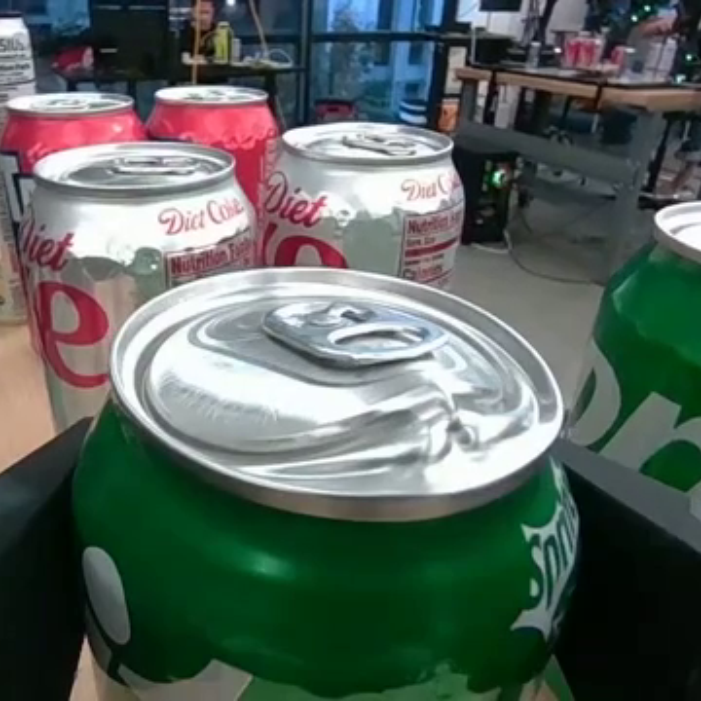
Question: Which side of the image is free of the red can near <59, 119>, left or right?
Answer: right

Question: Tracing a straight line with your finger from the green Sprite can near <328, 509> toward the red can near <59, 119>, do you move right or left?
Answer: left

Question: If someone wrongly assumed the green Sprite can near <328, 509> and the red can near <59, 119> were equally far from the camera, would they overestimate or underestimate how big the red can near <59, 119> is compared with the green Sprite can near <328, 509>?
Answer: underestimate

